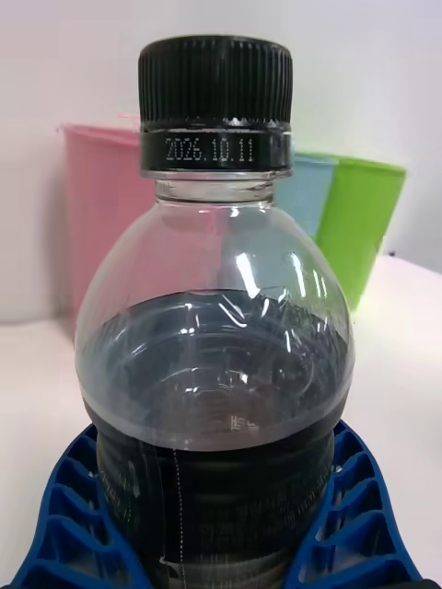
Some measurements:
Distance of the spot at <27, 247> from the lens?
0.388m
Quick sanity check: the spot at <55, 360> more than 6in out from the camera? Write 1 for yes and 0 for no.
1
